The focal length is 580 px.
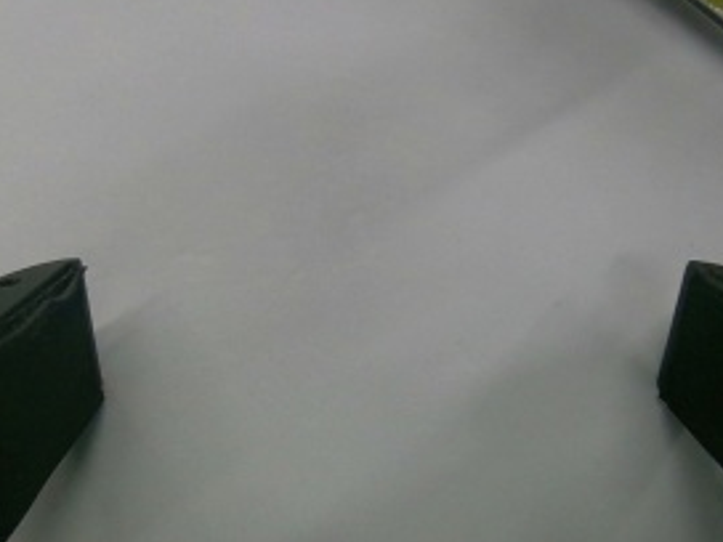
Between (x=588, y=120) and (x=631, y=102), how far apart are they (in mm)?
11

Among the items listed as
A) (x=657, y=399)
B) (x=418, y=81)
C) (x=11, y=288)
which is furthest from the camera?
(x=418, y=81)

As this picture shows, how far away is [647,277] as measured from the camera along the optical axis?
10.7cm

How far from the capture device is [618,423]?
0.096 m

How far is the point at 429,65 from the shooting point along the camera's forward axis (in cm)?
12.6

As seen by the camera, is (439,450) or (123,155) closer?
(439,450)

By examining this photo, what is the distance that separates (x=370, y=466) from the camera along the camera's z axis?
0.091 m

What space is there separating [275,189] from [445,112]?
3.9 cm

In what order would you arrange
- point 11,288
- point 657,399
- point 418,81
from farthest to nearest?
point 418,81, point 657,399, point 11,288

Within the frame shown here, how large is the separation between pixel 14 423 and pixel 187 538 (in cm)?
3.4

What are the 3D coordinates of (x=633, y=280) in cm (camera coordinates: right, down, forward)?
(5.0, 0.2, 10.7)

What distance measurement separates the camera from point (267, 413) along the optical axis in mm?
94

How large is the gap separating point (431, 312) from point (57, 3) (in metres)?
0.110

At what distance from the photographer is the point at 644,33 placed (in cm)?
13.2

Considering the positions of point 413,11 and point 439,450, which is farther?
point 413,11

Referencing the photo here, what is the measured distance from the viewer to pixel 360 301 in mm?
103

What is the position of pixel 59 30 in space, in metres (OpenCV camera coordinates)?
(-0.067, -0.053, 0.127)

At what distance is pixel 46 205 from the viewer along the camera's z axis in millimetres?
108

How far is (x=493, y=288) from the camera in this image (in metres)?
0.105

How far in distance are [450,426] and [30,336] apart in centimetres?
6.3

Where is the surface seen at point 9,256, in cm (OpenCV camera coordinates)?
(-6.5, -0.3, 10.4)

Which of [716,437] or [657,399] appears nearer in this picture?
[716,437]
